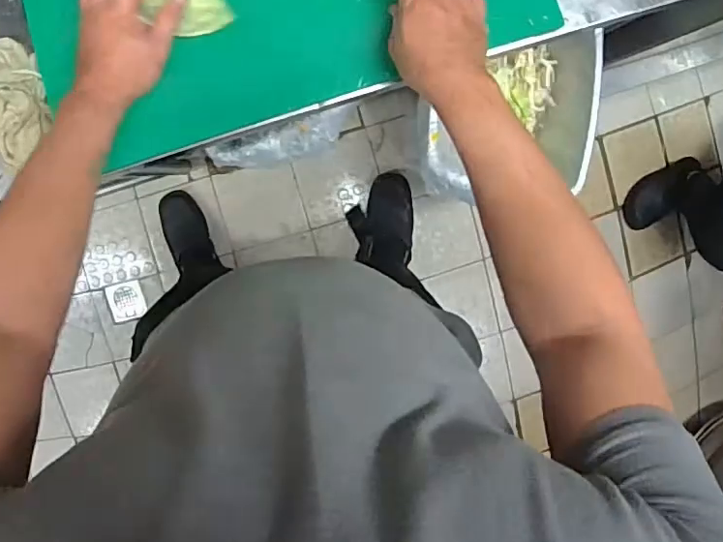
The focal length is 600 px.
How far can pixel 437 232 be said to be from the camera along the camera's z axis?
152.7 cm

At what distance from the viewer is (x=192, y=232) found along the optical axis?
4.749 feet

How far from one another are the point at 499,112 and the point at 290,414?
0.323m

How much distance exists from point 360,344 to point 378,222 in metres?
1.160

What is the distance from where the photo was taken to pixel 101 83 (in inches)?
18.50

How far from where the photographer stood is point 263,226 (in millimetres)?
1487

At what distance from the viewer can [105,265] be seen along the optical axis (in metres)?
1.466

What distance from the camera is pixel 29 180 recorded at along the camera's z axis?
0.413 metres

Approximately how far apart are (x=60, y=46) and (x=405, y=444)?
1.812ft

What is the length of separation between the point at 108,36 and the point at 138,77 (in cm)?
5.0

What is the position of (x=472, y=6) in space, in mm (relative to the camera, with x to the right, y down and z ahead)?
(116, -246, 527)

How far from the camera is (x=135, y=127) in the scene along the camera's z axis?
596mm

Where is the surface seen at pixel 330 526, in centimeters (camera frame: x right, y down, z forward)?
(-0.8, 10.4, 22.6)

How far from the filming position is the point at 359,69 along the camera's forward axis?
60.6 cm

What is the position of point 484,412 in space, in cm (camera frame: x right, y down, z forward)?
(7.8, 8.8, 35.9)

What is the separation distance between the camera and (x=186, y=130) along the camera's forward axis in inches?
23.61
